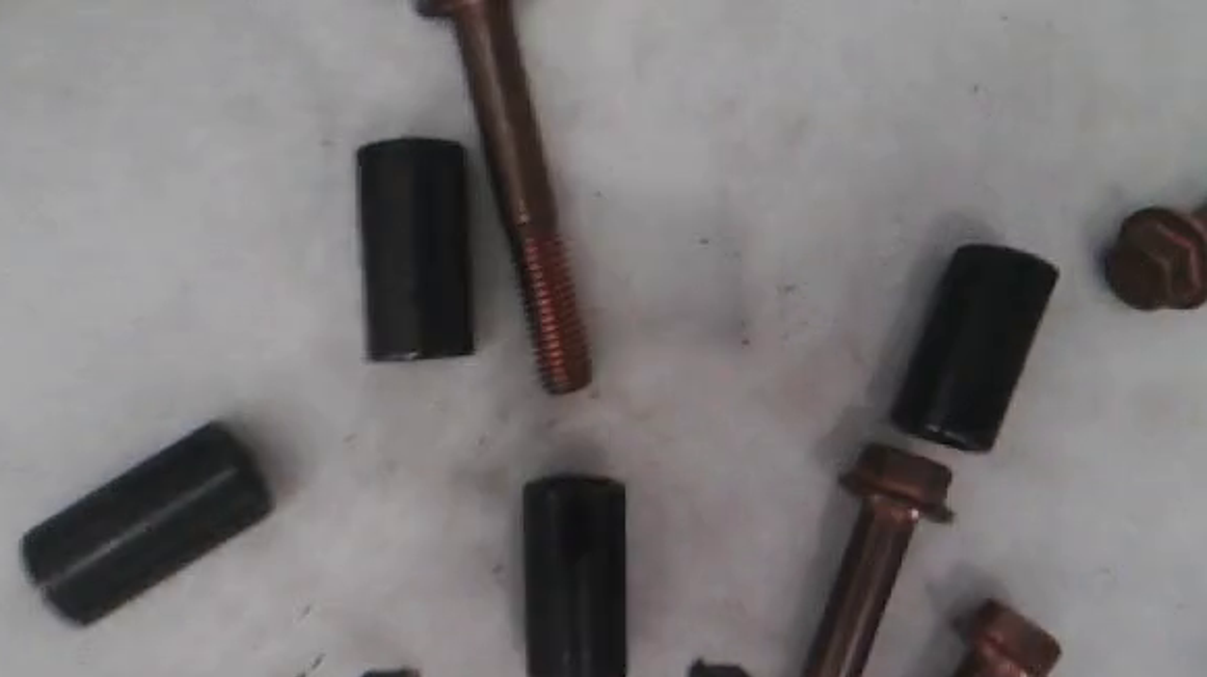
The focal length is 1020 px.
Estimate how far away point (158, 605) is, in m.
0.18
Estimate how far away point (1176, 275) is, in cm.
18.9
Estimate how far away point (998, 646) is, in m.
0.19
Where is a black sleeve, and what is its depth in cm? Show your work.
Pixel: (572, 580)
Edge pixels: (524, 583), (626, 583)
Apparent span = 626 - 524 = 102 px
Real span ≈ 1.7 cm
Distance from the camera = focal length * real span / apparent span = 1020 * 1.7 / 102 = 17.0 cm
